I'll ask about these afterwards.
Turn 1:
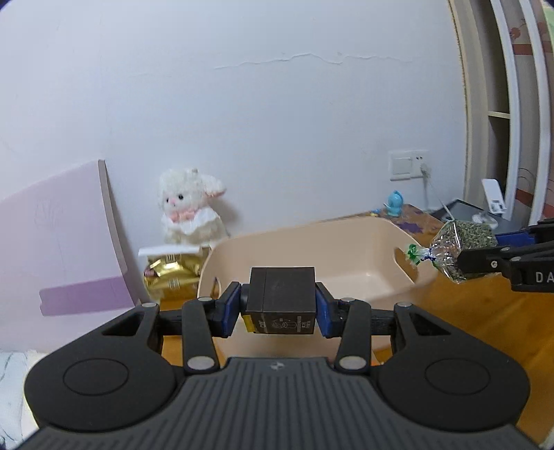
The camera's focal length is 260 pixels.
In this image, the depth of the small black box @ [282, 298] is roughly 13.1 centimetres.
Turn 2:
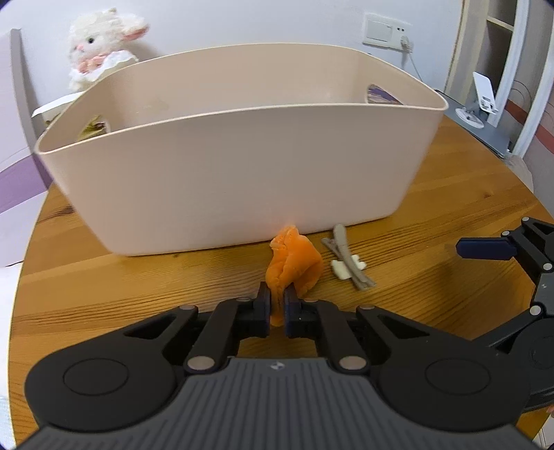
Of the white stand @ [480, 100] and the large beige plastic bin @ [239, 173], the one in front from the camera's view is the large beige plastic bin.
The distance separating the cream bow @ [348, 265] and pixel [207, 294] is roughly 10.7 centimetres.
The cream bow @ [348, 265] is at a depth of 18.8 centimetres.
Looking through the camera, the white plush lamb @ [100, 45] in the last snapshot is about 26.5 centimetres away.
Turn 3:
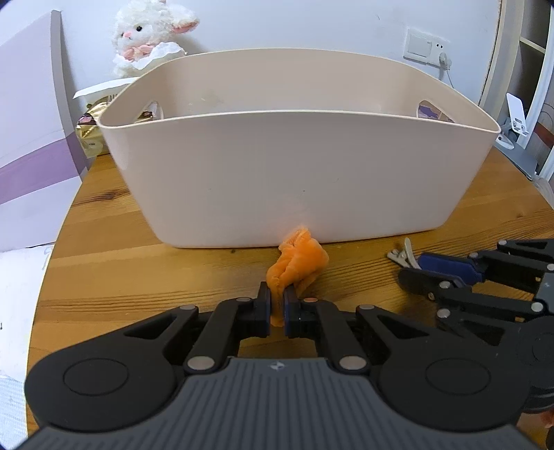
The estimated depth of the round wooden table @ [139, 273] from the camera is 18.9 centimetres.
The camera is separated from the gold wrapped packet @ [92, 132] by 29.0 centimetres.
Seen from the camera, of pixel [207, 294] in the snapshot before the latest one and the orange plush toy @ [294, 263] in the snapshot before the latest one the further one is pixel [207, 294] in the snapshot before the latest one.
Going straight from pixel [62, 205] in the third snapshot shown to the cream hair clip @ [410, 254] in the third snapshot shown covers 68.6 centimetres.
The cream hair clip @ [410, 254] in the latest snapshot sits 18.5 centimetres from the camera.
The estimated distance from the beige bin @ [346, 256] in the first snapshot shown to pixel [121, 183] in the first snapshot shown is 57.8 centimetres.
